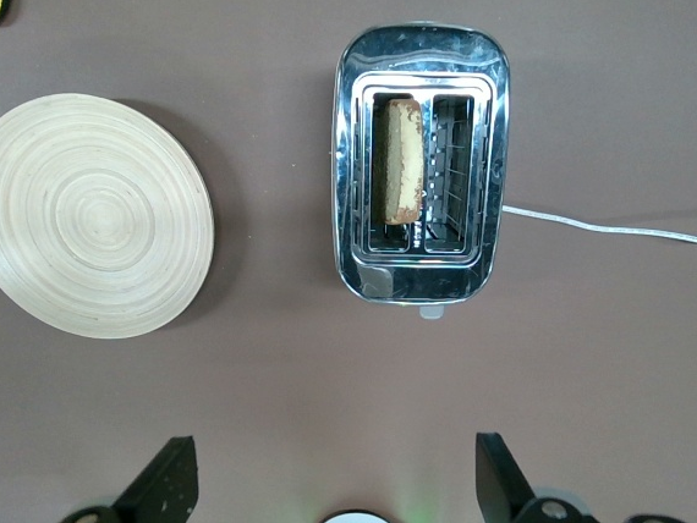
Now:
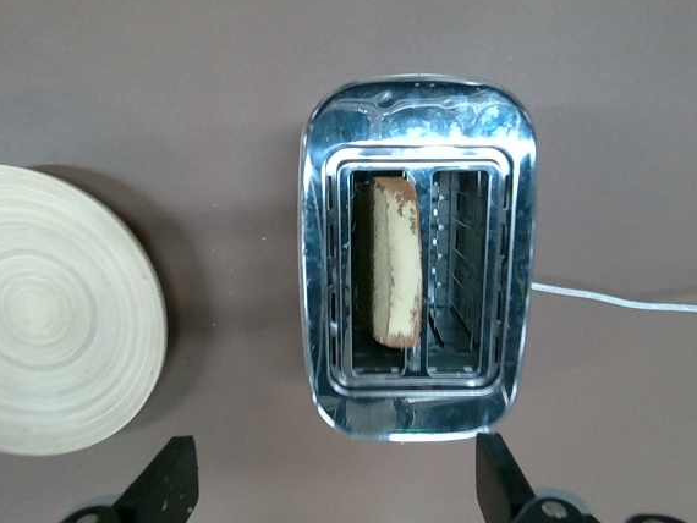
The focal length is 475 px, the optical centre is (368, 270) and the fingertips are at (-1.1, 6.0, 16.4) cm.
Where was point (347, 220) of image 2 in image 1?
[369, 131]
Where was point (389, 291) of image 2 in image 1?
[400, 175]
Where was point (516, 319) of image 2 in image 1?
[492, 209]
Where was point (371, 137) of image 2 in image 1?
[389, 67]
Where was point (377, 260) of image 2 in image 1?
[390, 162]
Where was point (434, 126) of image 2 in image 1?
[435, 60]
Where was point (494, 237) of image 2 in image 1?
[477, 146]
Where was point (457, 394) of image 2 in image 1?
[447, 266]
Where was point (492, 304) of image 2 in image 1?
[474, 198]
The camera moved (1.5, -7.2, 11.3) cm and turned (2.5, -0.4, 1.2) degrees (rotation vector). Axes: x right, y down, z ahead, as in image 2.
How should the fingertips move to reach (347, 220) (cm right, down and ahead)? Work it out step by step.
In image 1: (369, 131)
Lens distortion: small
Without the rotation = (369, 131) rotated by (-2.5, 0.4, -1.2) degrees = (370, 153)
Shift in y = 153 − 220 = -67 px
Pixels from centre = 153 − 270 = -117 px
Depth = (focal length × move down − pixels from centre × move ahead) ÷ shift = (475 × (-7.2) − (-117) × 11.3) ÷ (-67) = (-3420 − (-1322.1)) ÷ (-67) = -2097.9 ÷ (-67) = 31.3 cm
Right of the camera = (x − centre x) × depth ÷ focal length = (347 − 368) × 31.3 ÷ 475 = -1.4 cm
Down from the camera = (y − centre y) × depth ÷ focal length = (220 − 270) × 31.3 ÷ 475 = -3.3 cm
From the fingertips = (right, down, depth) − fingertips = (-1.4, -3.3, 31.3) − (-1.1, 6.0, 16.4) = (-0.3, -9.3, 14.9) cm
Between the fingers? no
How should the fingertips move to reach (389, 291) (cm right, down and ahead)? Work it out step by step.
In image 1: (400, 175)
Lens distortion: small
Without the rotation = (400, 175) rotated by (-2.5, 0.4, -1.2) degrees = (401, 196)
Shift in y = 196 − 291 = -95 px
Pixels from centre = 196 − 270 = -74 px
Depth = (focal length × move down − pixels from centre × move ahead) ÷ shift = (475 × (-7.2) − (-74) × 11.3) ÷ (-95) = (-3420 − (-836.2)) ÷ (-95) = -2583.8 ÷ (-95) = 27.2 cm
Right of the camera = (x − centre x) × depth ÷ focal length = (389 − 368) × 27.2 ÷ 475 = 1.2 cm
Down from the camera = (y − centre y) × depth ÷ focal length = (291 − 270) × 27.2 ÷ 475 = 1.2 cm
From the fingertips = (right, down, depth) − fingertips = (1.2, 1.2, 27.2) − (-1.1, 6.0, 16.4) = (2.3, -4.8, 10.8) cm
Between the fingers? no
